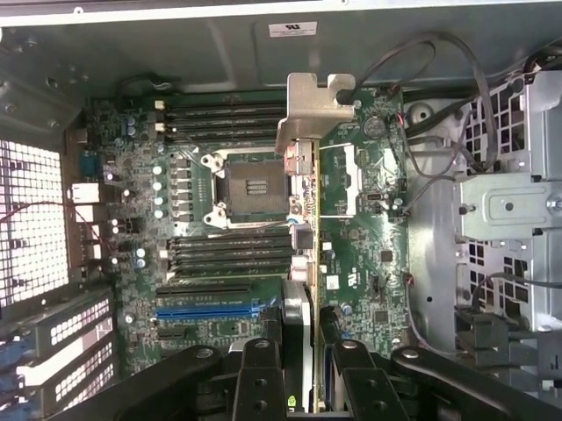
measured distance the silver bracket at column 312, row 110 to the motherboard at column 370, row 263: 23.7 cm
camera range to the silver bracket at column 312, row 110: 12.4 cm
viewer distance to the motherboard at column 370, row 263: 33.3 cm
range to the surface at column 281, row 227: 32.9 cm
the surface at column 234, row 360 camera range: 10.5 cm
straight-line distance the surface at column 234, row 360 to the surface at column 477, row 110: 32.1 cm
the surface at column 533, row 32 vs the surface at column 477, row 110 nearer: the surface at column 533, row 32
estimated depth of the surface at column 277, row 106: 32.6 cm
